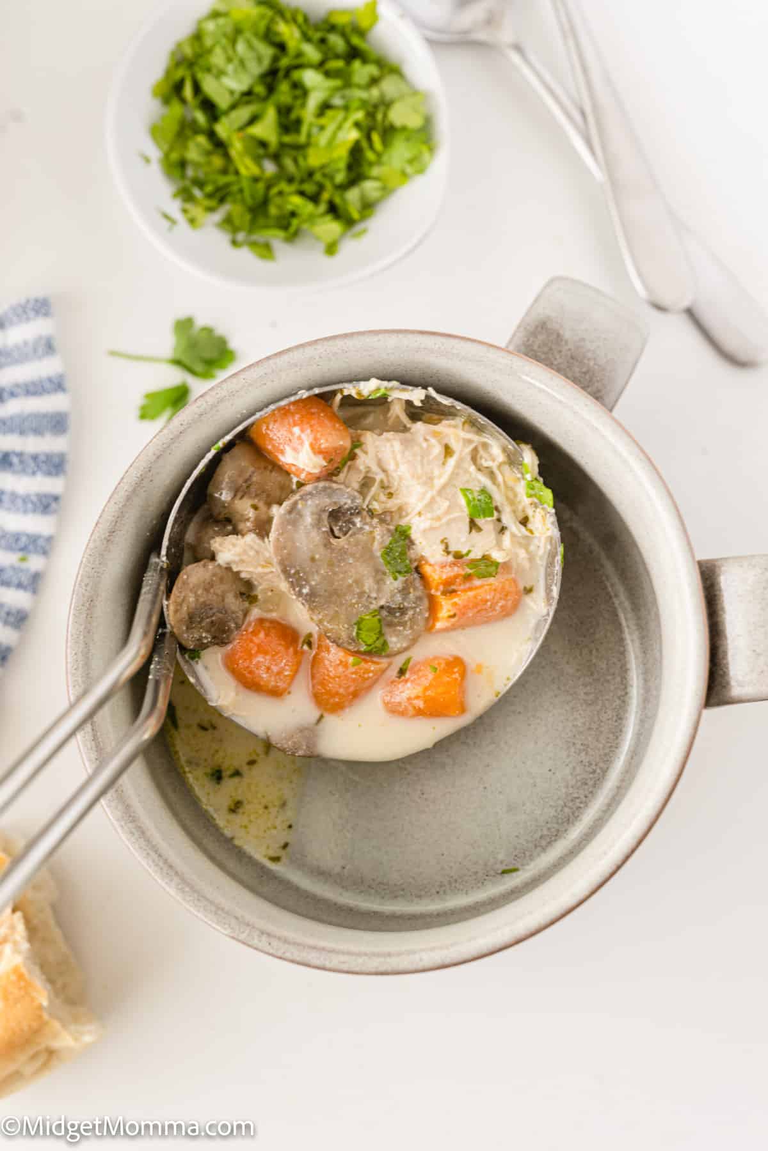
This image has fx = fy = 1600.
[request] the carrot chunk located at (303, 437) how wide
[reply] Something like 0.018 m.
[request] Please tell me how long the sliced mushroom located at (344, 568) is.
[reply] About 0.043 m, I think.
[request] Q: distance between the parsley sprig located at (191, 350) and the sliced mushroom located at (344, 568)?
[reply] Just about 0.090 m.
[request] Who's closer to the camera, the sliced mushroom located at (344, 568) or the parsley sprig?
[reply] The sliced mushroom.
